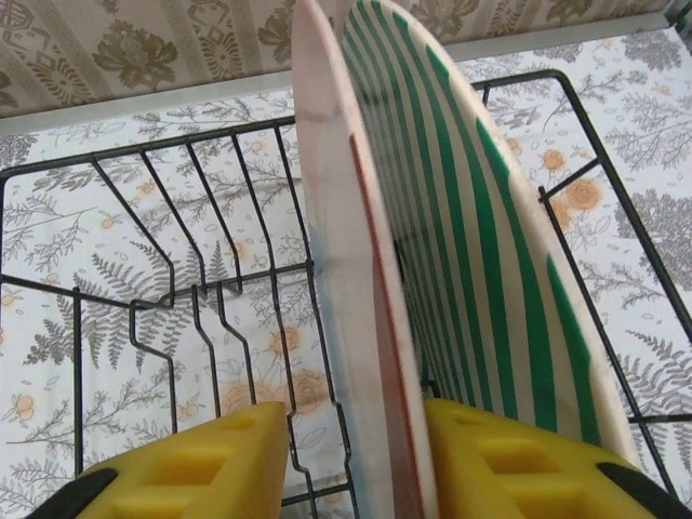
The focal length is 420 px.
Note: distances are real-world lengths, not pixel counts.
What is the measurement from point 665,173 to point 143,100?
47.8cm

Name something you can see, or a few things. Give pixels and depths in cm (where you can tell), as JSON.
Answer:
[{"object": "dish rack", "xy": [79, 369], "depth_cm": 23.9}, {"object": "pastel plate", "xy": [330, 216]}]

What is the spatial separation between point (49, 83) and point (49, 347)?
0.234 metres

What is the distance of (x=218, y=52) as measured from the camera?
0.380 m

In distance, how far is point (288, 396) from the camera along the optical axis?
0.297 m

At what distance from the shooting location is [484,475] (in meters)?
0.061

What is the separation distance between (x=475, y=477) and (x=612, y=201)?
37.2 cm

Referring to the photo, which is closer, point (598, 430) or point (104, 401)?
point (598, 430)

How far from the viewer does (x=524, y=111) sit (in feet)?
1.268

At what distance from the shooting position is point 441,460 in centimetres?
7.2

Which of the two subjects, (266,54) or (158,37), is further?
(266,54)

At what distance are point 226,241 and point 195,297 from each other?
0.050 meters

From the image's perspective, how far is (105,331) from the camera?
1.010ft

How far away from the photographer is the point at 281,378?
301 millimetres

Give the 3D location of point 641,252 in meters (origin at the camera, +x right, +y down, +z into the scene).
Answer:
(0.240, -0.005, 0.343)

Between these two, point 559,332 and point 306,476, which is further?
point 306,476

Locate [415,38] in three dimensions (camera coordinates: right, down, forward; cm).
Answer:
(1.5, -4.9, 9.2)

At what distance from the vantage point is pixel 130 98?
1.292ft
